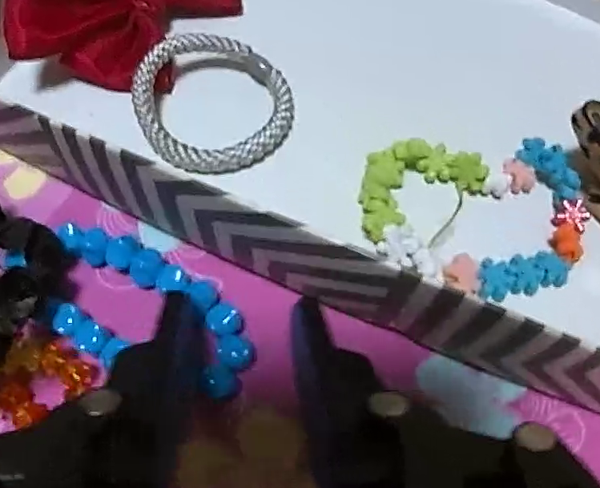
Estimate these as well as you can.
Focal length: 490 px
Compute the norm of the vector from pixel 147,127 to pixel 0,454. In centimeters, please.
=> Straight line: 11.8 centimeters.
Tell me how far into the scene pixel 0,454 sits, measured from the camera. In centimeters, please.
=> 6.5 centimeters.
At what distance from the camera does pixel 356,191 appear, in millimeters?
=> Looks like 157 millimeters.
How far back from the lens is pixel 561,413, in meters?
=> 0.125 meters, roughly.
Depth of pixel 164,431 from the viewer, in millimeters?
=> It's about 77 millimeters away.
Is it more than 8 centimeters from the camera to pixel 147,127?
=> Yes
